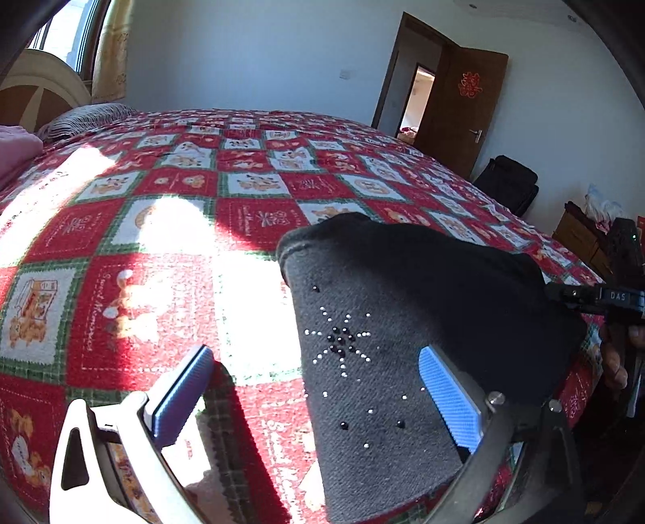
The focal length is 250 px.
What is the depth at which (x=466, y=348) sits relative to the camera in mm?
109

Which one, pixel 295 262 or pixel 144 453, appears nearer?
pixel 144 453

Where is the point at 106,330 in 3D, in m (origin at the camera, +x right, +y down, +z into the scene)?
(-0.112, 0.030, 0.095)

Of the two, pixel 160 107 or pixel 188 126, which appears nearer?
pixel 188 126

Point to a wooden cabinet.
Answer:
[581, 237]

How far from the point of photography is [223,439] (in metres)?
0.083

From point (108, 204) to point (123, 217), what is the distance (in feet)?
0.141

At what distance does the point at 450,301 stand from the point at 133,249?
211mm

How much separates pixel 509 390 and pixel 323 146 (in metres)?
0.548

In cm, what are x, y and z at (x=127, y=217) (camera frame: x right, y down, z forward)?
(-16.2, -5.0, 16.4)

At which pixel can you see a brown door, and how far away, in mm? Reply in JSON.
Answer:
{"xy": [464, 108], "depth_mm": 1824}

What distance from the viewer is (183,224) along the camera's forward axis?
178 millimetres

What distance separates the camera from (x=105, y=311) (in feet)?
0.334

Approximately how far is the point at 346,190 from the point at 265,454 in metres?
0.301

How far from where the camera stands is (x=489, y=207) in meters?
0.474

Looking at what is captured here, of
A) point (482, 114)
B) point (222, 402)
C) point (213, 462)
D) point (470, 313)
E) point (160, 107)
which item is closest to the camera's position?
point (213, 462)

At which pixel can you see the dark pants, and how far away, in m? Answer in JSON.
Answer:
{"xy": [407, 323], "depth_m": 0.115}

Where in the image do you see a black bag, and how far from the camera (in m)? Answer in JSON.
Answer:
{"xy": [508, 181], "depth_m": 1.596}

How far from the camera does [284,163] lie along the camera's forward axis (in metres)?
0.370

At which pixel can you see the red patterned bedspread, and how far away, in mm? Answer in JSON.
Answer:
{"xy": [169, 225], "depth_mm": 171}

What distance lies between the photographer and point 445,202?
406mm

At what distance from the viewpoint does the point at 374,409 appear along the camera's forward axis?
8.7 centimetres
